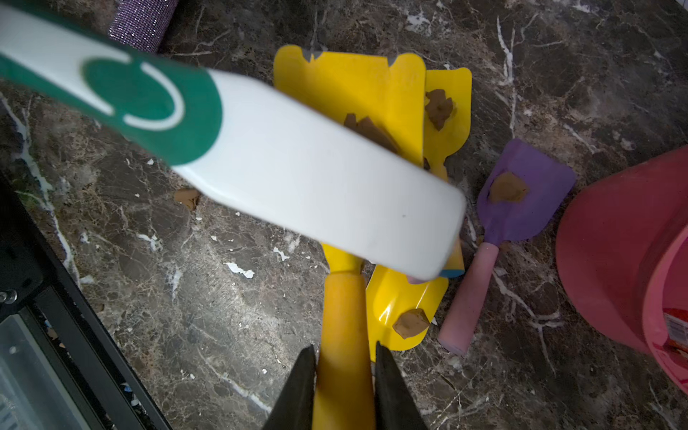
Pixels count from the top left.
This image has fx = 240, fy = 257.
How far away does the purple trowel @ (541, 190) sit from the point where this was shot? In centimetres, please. Somewhere near 23.8 cm.
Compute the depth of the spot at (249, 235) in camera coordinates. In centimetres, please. Depth: 25.4 cm.
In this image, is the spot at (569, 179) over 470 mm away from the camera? no
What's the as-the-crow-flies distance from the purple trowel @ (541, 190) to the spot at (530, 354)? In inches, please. Roughly 6.0 in in a straight line.
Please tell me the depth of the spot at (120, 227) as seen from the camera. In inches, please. Somewhere near 10.1 in.
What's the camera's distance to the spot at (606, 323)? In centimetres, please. Maybe 21.0 cm.
